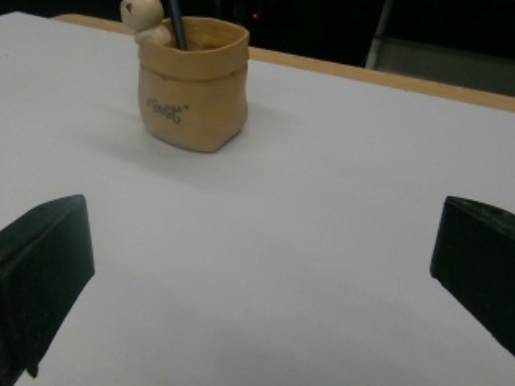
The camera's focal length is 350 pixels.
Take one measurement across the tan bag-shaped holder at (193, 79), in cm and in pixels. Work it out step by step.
Real span ≈ 7.6 cm
Edges: (139, 84), (245, 84)
Span in pixels = 245 − 139 = 106 px
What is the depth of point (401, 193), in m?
0.229
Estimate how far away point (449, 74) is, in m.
1.417
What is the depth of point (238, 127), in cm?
27.3
